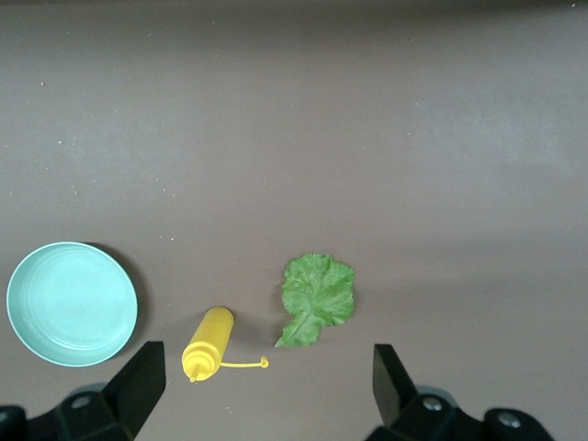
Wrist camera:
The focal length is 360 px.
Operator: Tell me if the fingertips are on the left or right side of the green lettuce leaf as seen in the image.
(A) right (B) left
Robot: B
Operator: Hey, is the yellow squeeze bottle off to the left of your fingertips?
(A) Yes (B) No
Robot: A
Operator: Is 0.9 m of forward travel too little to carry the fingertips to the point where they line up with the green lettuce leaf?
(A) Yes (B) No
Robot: B
